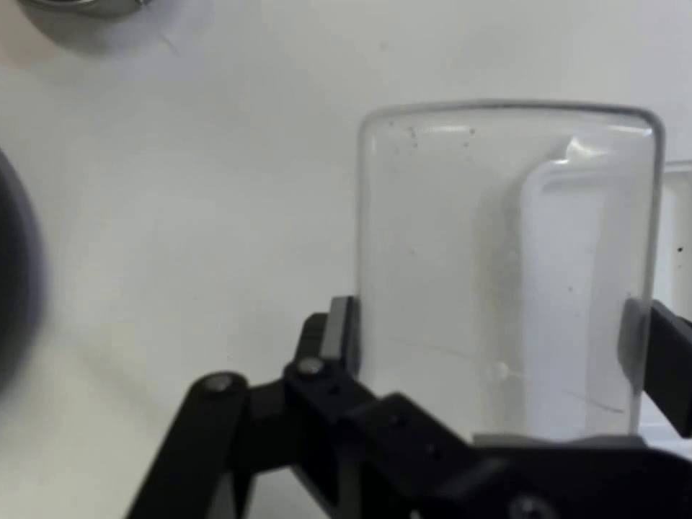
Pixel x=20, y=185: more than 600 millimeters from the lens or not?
No

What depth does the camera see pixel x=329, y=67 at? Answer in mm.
Approx. 291 millimeters

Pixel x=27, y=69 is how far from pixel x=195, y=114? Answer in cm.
Approx. 10.1 centimeters

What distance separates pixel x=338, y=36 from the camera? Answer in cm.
Approx. 28.7 centimeters

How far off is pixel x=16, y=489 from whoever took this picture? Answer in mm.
Approx. 368 millimeters

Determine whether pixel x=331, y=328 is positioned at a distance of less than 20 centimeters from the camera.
Yes

